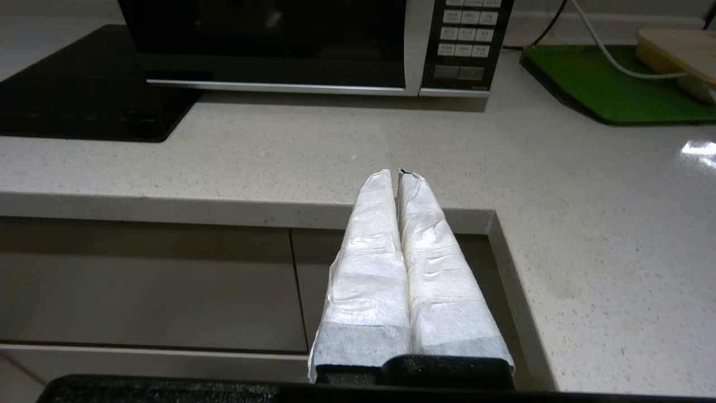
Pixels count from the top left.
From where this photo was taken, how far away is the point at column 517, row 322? Around 30.4 centimetres
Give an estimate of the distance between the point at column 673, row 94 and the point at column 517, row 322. Around 53.6 centimetres
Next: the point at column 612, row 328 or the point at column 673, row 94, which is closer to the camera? The point at column 612, row 328
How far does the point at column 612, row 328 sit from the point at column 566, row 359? Around 5.2 centimetres
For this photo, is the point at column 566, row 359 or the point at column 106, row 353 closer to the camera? The point at column 566, row 359
